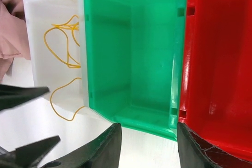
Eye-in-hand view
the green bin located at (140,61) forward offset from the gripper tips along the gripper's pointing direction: 14.9 cm
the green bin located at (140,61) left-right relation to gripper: left
